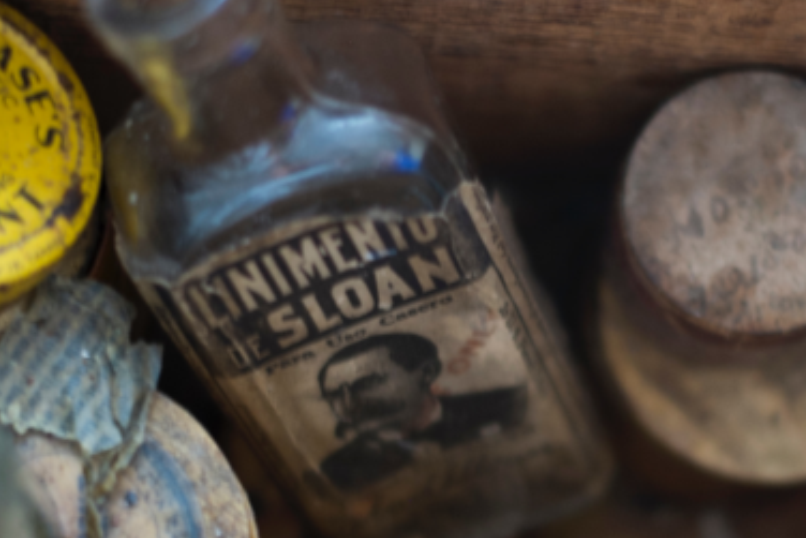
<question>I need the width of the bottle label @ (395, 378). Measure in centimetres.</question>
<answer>5 centimetres.</answer>
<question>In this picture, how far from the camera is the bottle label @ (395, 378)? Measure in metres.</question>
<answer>0.18 metres.</answer>
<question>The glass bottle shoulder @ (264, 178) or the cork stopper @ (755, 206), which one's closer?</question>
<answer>The glass bottle shoulder.</answer>
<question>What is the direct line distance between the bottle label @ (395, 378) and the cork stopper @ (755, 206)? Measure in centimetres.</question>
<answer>6 centimetres.</answer>
